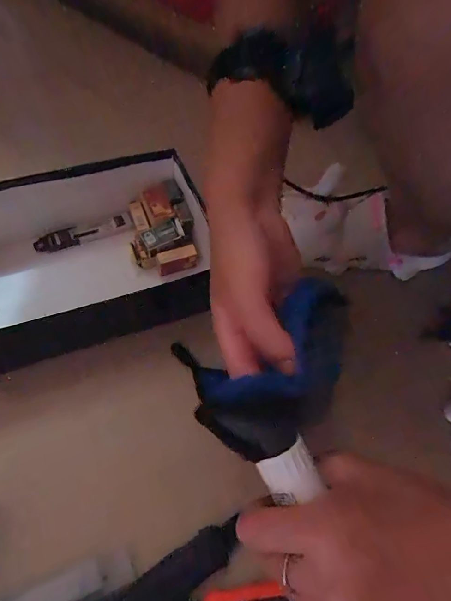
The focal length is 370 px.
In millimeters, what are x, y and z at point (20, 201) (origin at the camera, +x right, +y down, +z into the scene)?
(-244, -117, 420)

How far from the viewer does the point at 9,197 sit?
411 millimetres

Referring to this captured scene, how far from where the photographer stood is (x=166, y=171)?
47.3 cm

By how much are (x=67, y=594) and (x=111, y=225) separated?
39.8 cm

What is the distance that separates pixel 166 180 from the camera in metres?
0.481

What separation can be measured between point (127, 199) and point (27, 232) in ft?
0.432

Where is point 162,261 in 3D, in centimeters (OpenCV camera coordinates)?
(-8.0, -4.8, 44.8)

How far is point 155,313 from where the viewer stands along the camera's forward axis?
365 millimetres

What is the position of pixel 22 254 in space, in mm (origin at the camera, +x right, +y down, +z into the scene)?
(-262, -60, 455)

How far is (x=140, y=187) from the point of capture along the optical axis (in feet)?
1.556

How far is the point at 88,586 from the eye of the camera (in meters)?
0.297

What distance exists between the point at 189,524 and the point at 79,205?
15.08 inches

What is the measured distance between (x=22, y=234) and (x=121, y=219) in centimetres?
12.4

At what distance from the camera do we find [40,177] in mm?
414

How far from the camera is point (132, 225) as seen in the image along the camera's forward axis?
1.609 ft

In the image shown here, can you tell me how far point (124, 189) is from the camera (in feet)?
1.534
